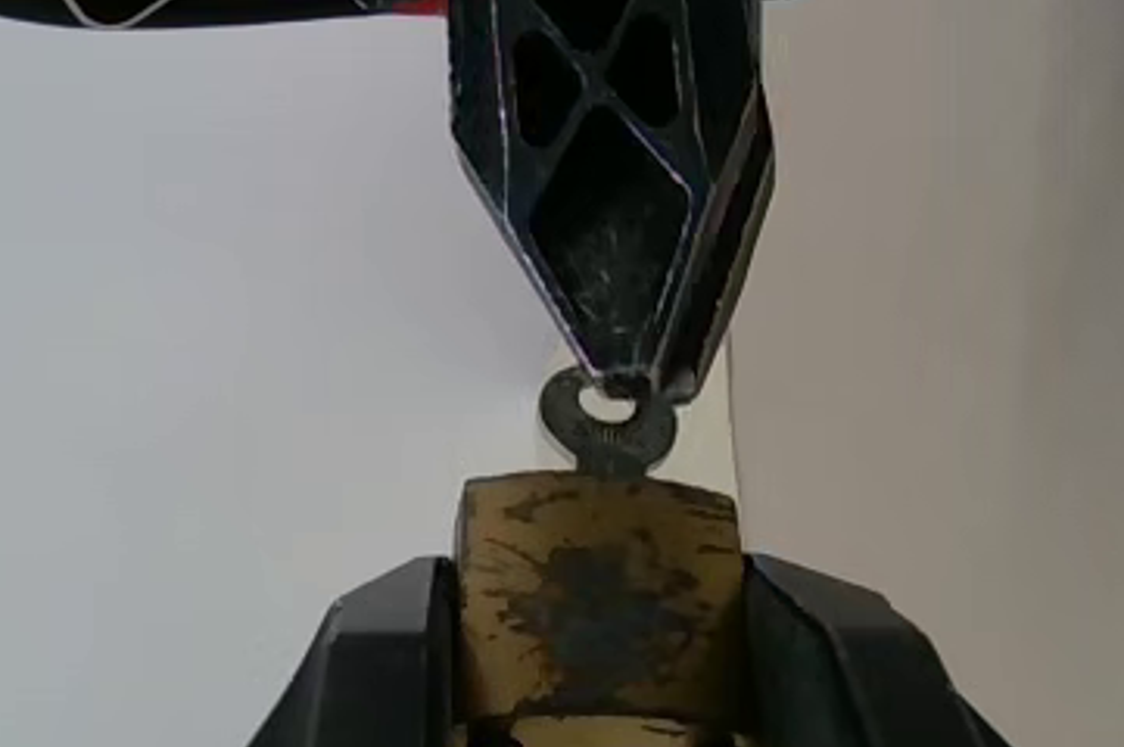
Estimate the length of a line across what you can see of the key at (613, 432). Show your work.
True size ≈ 1.1 cm
Endpoints: (540, 404), (668, 453)
Apparent size = sqrt((668 - 540)^2 + (453 - 404)^2) = 137 px
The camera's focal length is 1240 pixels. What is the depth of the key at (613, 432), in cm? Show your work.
Distance from the camera = focal length * true size / apparent size = 1240 * 1.1 / 137 = 10.0 cm
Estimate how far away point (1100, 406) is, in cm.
19.9
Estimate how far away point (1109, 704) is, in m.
0.185
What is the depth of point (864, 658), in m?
0.080
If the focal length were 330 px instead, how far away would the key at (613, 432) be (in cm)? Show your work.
Distance from the camera = focal length * true size / apparent size = 330 * 1.1 / 137 = 2.6 cm
